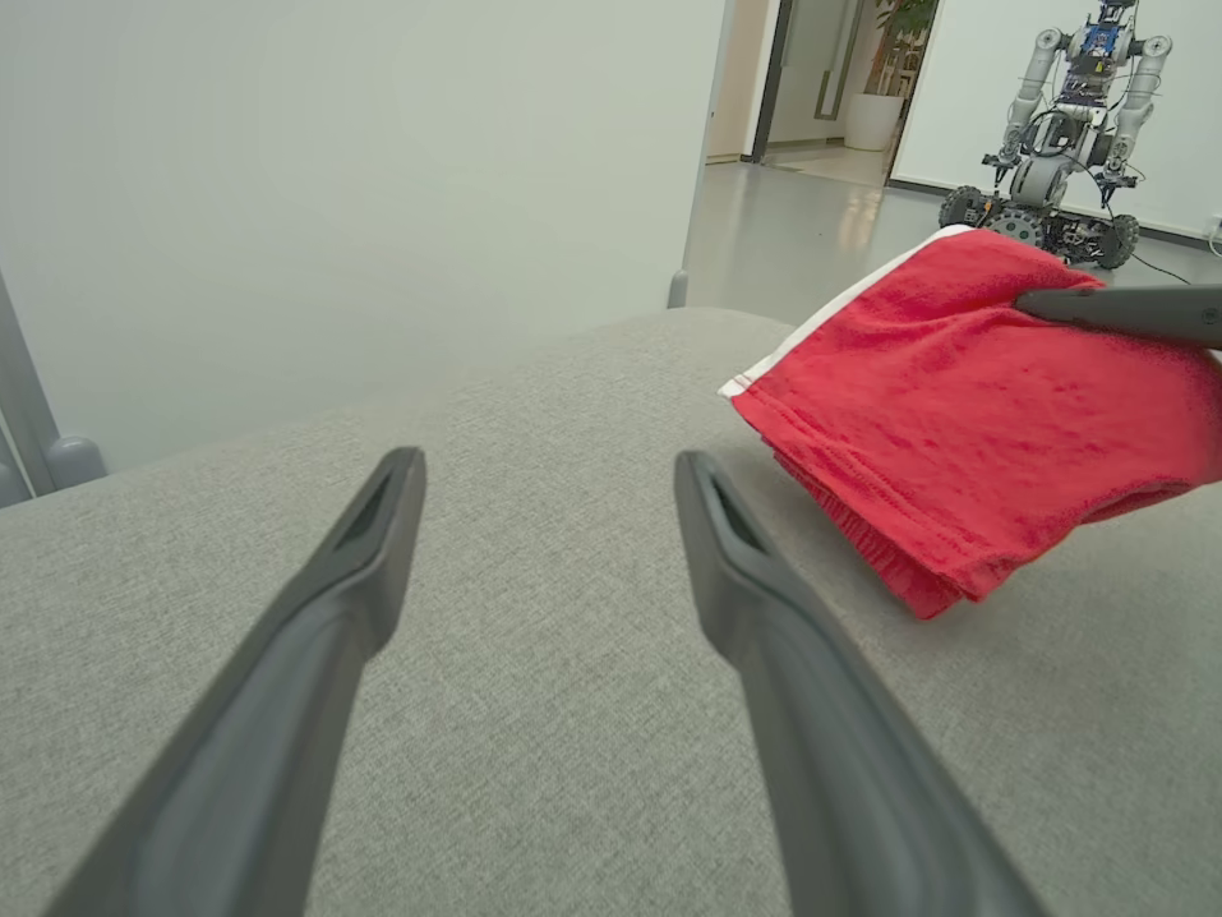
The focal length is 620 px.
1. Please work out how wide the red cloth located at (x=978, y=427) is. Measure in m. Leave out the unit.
0.128
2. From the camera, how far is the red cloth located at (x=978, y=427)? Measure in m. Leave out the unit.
0.244
